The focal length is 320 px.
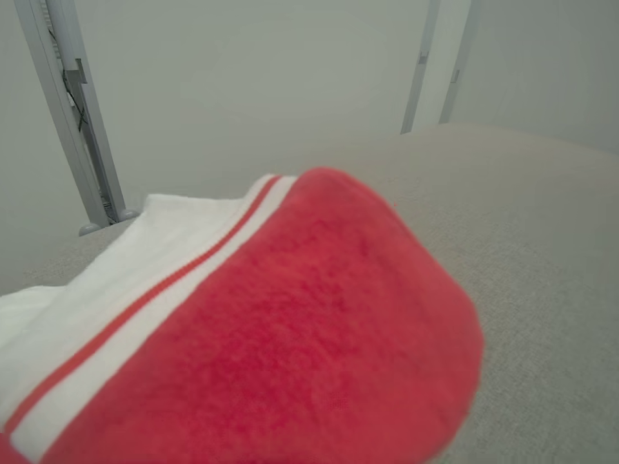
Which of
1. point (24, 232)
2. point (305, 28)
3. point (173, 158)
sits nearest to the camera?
point (24, 232)

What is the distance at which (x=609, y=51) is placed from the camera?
2.734 ft

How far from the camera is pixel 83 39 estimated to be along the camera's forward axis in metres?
0.45

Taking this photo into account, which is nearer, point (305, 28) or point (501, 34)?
point (305, 28)

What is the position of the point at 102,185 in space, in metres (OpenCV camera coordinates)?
(-0.385, -0.089, 0.556)

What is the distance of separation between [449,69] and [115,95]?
102.0 cm

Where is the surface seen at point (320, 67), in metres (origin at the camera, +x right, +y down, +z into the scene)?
(0.024, -0.400, 0.816)

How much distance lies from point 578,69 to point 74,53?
1.12m

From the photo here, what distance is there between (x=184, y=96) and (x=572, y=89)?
96.7 cm

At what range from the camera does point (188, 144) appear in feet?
2.15

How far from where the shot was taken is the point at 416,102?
1.24 meters

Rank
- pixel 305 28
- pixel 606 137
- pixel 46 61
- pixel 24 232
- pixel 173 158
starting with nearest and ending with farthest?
pixel 46 61
pixel 24 232
pixel 173 158
pixel 305 28
pixel 606 137

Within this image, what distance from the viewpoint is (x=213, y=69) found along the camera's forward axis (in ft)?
2.05

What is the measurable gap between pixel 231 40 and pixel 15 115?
0.40 m

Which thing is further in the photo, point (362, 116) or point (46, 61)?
point (362, 116)

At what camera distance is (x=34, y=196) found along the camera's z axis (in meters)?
0.48

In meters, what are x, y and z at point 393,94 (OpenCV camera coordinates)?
(0.265, -0.442, 1.098)

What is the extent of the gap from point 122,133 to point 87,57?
124mm

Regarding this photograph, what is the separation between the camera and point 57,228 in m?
0.52

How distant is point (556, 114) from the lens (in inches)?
36.06

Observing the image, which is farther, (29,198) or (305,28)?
(305,28)

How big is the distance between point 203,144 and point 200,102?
0.273 feet

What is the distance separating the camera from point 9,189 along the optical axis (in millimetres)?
446
